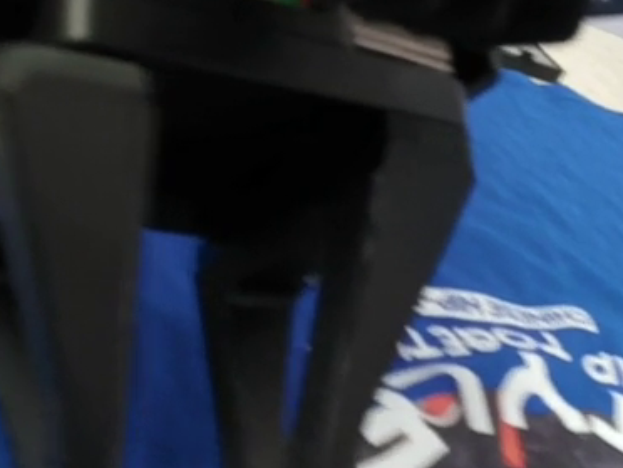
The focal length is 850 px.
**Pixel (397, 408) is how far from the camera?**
8.7 inches

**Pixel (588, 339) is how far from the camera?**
11.3 inches

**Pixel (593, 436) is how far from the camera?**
9.7 inches

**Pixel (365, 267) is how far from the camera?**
5.0 inches

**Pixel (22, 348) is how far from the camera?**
5.4 inches

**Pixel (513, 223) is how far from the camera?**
13.3 inches

